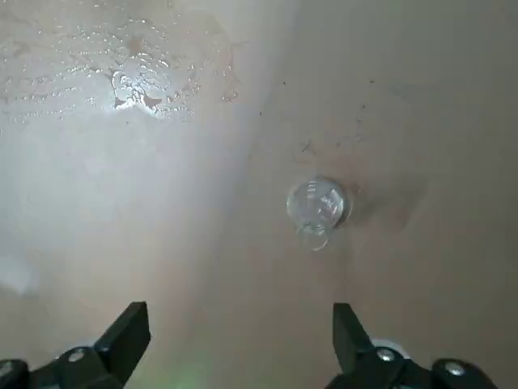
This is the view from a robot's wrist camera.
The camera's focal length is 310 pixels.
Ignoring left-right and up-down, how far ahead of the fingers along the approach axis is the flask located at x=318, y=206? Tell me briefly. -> The flask located at x=318, y=206: 33.4 cm.
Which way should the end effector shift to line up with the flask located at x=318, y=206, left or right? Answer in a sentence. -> It's right for the flask located at x=318, y=206.
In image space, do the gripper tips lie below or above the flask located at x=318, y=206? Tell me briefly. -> The gripper tips appear below the flask located at x=318, y=206 in the frame.
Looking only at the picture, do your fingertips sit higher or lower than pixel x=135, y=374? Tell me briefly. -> In the picture, the fingertips appear higher than pixel x=135, y=374.
